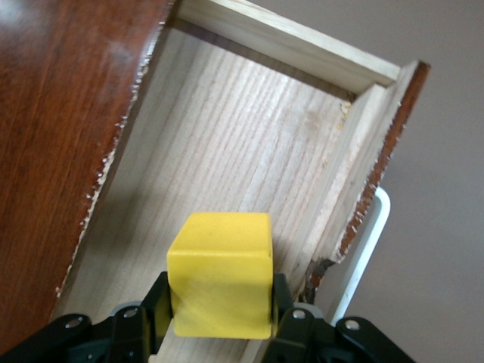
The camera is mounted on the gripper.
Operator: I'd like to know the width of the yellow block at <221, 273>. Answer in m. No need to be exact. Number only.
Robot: 0.05
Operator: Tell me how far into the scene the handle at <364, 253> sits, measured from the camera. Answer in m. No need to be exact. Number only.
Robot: 0.23
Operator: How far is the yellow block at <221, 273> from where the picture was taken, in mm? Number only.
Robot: 135
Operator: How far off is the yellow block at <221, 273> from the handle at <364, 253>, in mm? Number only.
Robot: 140
